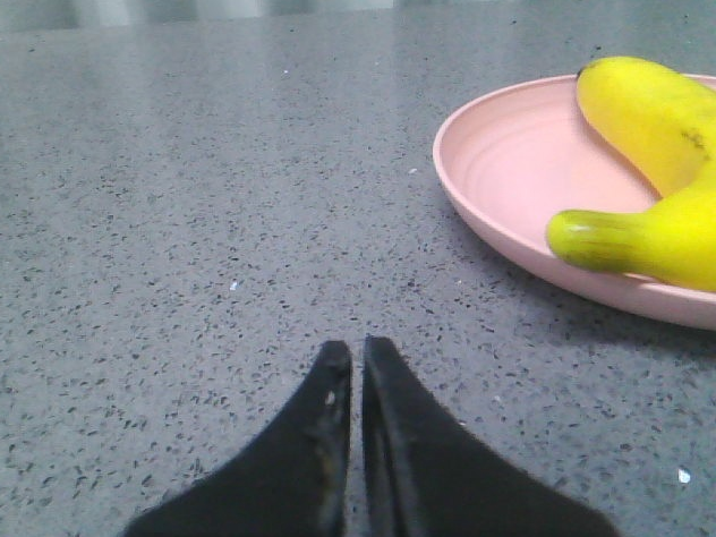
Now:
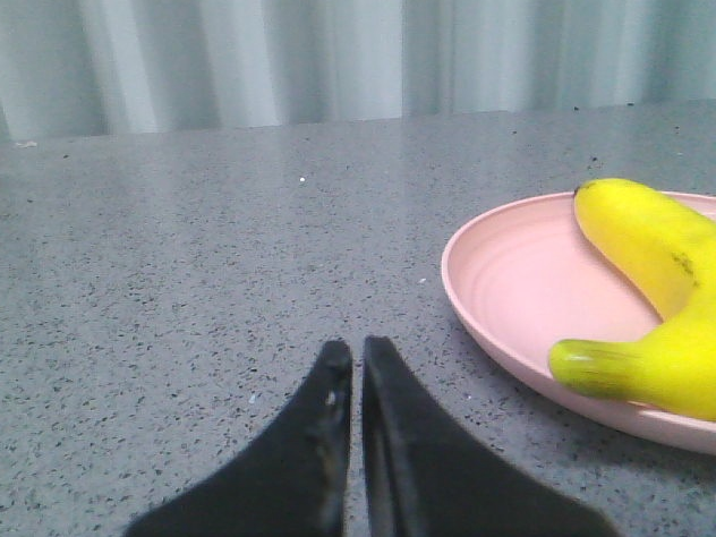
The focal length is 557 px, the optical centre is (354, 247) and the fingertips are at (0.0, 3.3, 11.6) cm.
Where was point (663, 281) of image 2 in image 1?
[669, 160]
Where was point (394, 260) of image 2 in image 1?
[384, 151]
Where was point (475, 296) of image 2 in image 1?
[469, 181]
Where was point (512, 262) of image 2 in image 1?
[508, 149]
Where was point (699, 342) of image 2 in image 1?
[709, 212]
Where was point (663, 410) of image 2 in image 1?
[663, 283]
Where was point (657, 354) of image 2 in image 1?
[662, 223]
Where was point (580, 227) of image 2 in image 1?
[582, 111]
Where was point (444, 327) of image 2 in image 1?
[435, 216]
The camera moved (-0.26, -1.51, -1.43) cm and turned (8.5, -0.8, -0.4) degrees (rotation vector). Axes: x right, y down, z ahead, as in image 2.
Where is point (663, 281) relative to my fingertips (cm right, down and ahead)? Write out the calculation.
Match in image 1: (669, 160)
Lens distortion: small
Without the rotation = (669, 160) rotated by (-8.5, 0.8, 0.4) degrees = (676, 245)
Shift in y = 245 - 281 = -36 px
Pixels from centre = 245 - 247 = -2 px
Depth = (focal length × move down - pixels from centre × move ahead) / shift = (557 × (-1.51) - (-2) × (-1.43)) / (-36) = (-841.07 - 2.86) / (-36) = -843.93 / (-36) = 23.4 cm
Right of the camera ≈ 12.8 cm
Down from the camera ≈ 1.4 cm
Offset = (right, down, depth) - fingertips = (12.8, 1.4, 23.4) - (0.0, 3.3, 11.6) = (12.8, -1.9, 11.8) cm
Is that point where the fingertips would close? no
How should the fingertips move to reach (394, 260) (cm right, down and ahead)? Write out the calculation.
Match in image 1: (384, 151)
Lens distortion: small
Without the rotation = (384, 151) rotated by (-8.5, 0.8, 0.4) degrees = (392, 235)
Shift in y = 235 - 260 = -25 px
Pixels from centre = 235 - 247 = -12 px
Depth = (focal length × move down - pixels from centre × move ahead) / shift = (557 × (-1.51) - (-12) × (-1.43)) / (-25) = (-841.07 - 17.16) / (-25) = -858.23 / (-25) = 34.3 cm
Right of the camera = (x - centre x) × depth / focal length = (394 - 354) × 34.3 / 557 = 2.5 cm
Down from the camera = (y - centre y) × depth / focal length = (260 - 247) × 34.3 / 557 = 0.8 cm
Offset = (right, down, depth) - fingertips = (2.5, 0.8, 34.3) - (0.0, 3.3, 11.6) = (2.5, -2.5, 22.7) cm
Is that point where the fingertips would close? no
